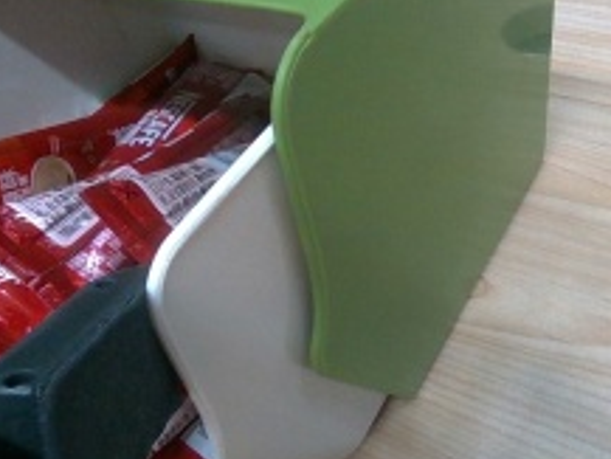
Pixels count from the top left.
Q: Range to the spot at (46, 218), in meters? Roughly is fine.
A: ~0.16 meters
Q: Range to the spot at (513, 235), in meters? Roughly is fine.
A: ~0.22 meters
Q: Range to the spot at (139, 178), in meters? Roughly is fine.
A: ~0.16 meters
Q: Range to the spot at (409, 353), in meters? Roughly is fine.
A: ~0.17 meters
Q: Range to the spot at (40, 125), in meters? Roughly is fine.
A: ~0.20 meters
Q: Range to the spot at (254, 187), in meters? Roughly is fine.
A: ~0.10 meters
